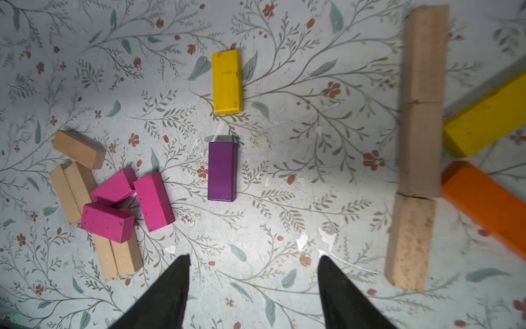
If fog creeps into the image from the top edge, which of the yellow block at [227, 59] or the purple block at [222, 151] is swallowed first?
the yellow block

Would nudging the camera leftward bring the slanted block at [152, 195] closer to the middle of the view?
yes

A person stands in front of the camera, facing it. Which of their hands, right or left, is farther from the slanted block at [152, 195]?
left

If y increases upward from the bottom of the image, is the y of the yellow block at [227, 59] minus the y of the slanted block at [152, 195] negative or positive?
positive

